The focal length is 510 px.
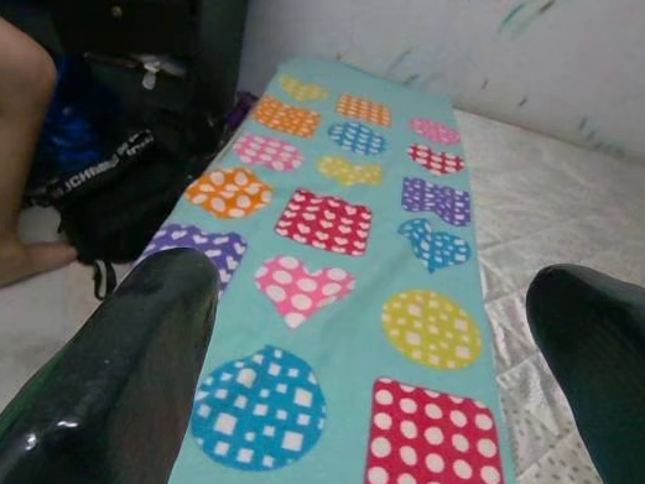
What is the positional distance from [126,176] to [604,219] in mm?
1044

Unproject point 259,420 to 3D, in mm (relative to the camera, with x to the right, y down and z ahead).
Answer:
(-57, 164, 462)

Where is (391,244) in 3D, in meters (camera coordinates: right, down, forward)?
(0.105, 0.004, 0.744)

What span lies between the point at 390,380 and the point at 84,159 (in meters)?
1.056

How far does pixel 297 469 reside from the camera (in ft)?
1.414

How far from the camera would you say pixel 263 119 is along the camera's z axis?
0.970m

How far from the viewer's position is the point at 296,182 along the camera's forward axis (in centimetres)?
82.0

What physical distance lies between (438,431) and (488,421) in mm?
62

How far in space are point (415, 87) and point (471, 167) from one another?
0.423 m

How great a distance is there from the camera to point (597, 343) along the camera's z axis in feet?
0.255

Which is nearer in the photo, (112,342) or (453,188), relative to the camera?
(112,342)

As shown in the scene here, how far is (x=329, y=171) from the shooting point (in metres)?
0.880

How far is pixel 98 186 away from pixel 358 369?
33.99 inches

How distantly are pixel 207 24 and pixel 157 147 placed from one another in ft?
0.947

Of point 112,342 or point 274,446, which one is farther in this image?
point 274,446

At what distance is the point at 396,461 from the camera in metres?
0.457

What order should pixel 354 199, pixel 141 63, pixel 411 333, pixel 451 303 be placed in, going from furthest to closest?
pixel 141 63 → pixel 354 199 → pixel 451 303 → pixel 411 333

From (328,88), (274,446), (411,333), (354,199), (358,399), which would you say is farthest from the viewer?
(328,88)

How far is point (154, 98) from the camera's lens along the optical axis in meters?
1.134

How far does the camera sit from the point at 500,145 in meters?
1.225

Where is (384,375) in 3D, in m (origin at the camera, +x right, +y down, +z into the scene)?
(0.068, 0.144, 0.538)

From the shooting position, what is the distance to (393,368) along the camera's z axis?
1.801 ft

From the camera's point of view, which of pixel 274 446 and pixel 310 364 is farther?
pixel 310 364
